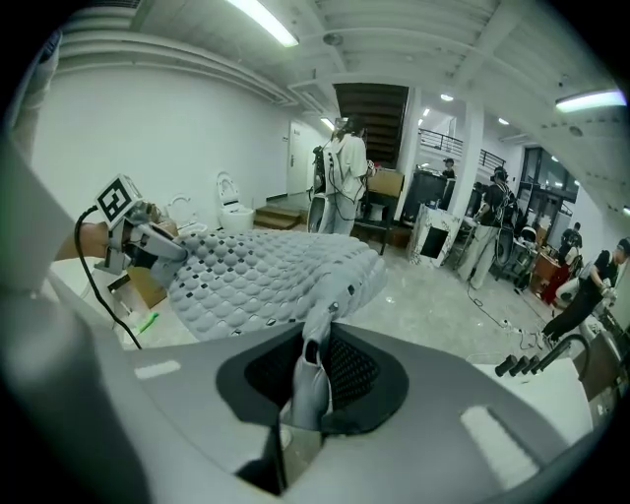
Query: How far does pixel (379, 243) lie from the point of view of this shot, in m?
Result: 2.395m.
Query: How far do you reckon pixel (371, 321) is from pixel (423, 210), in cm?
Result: 166.0cm.
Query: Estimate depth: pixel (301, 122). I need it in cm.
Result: 333.8cm.
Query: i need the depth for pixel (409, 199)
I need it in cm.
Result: 220.4cm.
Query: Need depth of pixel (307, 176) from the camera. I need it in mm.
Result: 4600mm.
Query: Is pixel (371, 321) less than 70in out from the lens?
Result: Yes.
